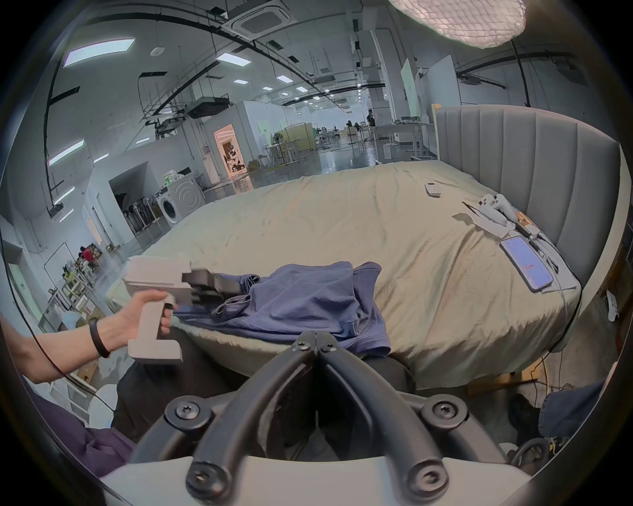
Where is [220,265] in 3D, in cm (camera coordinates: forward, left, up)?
(51.9, 29.3, -3.6)

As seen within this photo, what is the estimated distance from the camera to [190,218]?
1191mm

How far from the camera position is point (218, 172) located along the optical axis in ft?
22.70

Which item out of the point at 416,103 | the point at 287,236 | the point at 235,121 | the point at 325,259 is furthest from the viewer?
the point at 235,121

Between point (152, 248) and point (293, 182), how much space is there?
42.56 inches

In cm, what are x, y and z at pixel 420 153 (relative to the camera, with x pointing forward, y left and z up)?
(308.0, -210.1, 203.0)

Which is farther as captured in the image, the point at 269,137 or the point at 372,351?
the point at 269,137

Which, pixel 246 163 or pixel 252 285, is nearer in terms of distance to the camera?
pixel 252 285

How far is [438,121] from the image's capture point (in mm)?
776

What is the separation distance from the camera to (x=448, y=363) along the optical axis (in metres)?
0.21

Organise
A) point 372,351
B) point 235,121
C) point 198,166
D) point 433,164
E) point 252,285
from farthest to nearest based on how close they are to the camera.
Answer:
point 198,166
point 235,121
point 433,164
point 252,285
point 372,351

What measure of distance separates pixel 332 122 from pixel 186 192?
6.17 meters

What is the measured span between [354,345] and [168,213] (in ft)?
11.35

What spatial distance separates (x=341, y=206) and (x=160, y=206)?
130.21 inches

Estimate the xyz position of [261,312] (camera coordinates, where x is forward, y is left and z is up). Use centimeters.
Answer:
(30.8, 9.7, -10.4)

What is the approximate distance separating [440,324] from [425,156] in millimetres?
4098

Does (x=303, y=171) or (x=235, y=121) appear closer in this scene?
(x=303, y=171)

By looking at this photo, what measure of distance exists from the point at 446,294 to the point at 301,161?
592.8cm

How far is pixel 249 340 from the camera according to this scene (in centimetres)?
29.1

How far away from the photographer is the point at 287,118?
6.33 metres

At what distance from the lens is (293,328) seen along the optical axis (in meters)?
0.27

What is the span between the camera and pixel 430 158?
2896 mm

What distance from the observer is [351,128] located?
5926 mm
